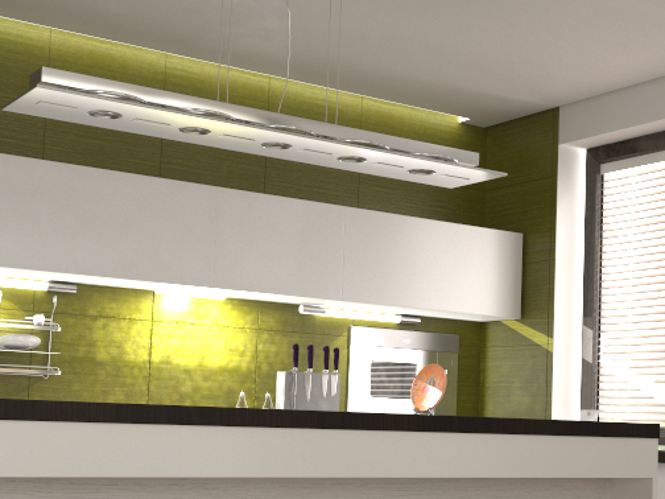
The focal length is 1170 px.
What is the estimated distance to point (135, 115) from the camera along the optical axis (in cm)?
353

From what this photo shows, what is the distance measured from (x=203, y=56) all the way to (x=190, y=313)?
1.13m

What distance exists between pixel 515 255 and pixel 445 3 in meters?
1.77

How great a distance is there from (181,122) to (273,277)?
1604 mm

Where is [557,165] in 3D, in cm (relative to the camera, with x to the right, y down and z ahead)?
(110, -41, 573)

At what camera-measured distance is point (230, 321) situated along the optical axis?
533cm

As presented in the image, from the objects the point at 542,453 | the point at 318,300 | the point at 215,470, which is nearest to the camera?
the point at 215,470

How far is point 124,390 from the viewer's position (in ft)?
16.5

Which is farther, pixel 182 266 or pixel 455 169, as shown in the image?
pixel 182 266

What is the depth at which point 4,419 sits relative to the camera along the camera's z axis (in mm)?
2945

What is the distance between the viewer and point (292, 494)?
11.8 feet

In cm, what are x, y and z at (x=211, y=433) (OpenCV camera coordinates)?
(-33, 51, 324)

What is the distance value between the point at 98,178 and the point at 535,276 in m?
2.24

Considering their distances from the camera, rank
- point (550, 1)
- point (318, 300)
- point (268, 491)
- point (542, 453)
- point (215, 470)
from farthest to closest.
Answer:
1. point (318, 300)
2. point (550, 1)
3. point (542, 453)
4. point (268, 491)
5. point (215, 470)

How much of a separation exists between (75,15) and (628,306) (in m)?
2.79

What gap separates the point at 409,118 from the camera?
19.6 feet

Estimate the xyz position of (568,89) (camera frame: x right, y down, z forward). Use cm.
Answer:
(110, -74, 545)

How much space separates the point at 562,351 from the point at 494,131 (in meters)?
1.27

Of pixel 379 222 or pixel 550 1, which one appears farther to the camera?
pixel 379 222

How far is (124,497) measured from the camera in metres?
3.31

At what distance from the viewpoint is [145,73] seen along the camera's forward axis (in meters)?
5.24

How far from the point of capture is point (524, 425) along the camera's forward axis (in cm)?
383

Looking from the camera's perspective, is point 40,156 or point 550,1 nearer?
point 550,1
